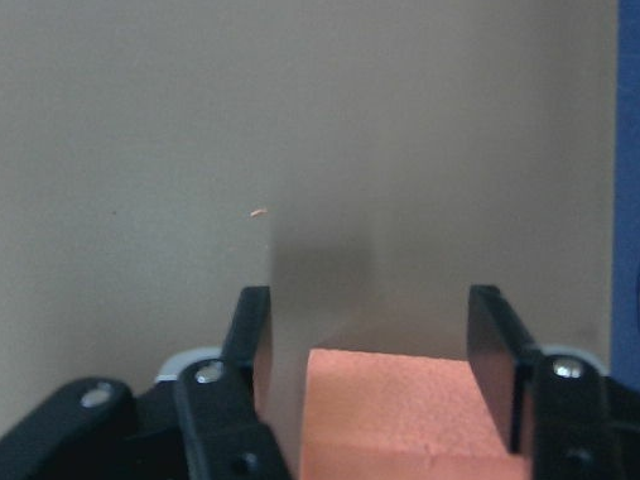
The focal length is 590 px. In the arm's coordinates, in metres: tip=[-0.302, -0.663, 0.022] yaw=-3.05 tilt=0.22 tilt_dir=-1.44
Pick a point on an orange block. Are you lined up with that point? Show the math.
Orange block: pixel (400, 416)
Going straight down, the gripper lands at: (368, 305)
Gap right in the picture ≈ 0.006 m
Gap up in the picture ≈ -0.015 m
Picture right, in the arm's axes = (cos(yaw), sin(yaw)) = (cos(-3.05), sin(-3.05)) = (-0.996, -0.091)
Picture up, in the arm's axes = (-sin(yaw), cos(yaw)) = (0.091, -0.996)
Move = gap right × picture right + gap up × picture up = 0.006 × (-0.996, -0.091) + (-0.015) × (0.091, -0.996) = (-0.007, 0.014) m
Target = tip + move = (-0.302, -0.663) + (-0.007, 0.014) = (-0.309, -0.649) m
Length of the move = √((-0.007)² + 0.014²) = 0.016 m
Lined up (within 0.02 m)? 0.016 < 0.02, so yes
